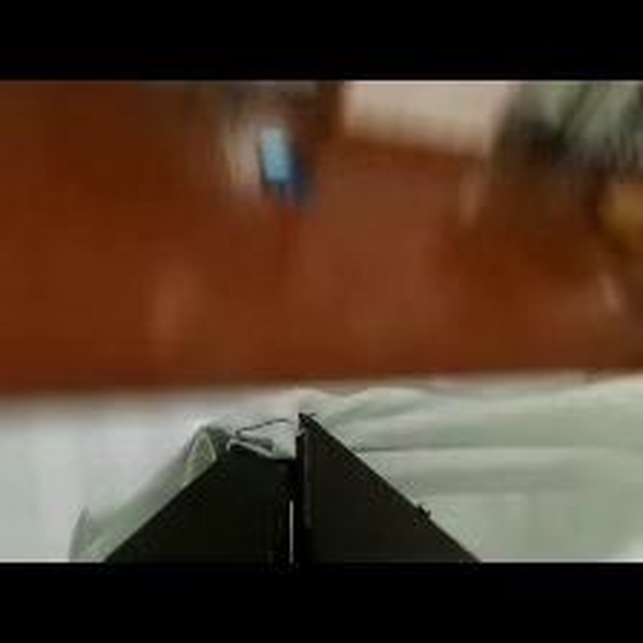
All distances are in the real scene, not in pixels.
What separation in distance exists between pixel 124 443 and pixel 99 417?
0.039 metres

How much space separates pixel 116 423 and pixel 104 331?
0.129 meters

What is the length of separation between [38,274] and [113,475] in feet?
0.949

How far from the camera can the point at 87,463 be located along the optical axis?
705 millimetres

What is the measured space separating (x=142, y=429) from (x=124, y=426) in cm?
1.8

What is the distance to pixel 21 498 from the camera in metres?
0.656

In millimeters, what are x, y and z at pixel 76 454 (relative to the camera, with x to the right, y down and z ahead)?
(-230, 126, 708)

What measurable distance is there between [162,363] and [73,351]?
0.334 ft

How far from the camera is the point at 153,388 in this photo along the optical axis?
78.4cm

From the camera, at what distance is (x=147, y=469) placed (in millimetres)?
712

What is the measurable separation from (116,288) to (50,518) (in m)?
0.318

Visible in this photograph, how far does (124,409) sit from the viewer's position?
75.2 cm

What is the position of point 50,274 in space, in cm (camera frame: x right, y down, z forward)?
(-30.5, -7.2, 84.4)

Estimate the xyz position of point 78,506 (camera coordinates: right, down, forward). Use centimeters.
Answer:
(-21.1, 16.7, 65.9)

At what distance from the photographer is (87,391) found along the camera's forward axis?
0.749 meters

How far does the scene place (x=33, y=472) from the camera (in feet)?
2.200

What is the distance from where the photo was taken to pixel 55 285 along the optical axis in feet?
2.740

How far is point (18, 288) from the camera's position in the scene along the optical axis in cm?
81.1
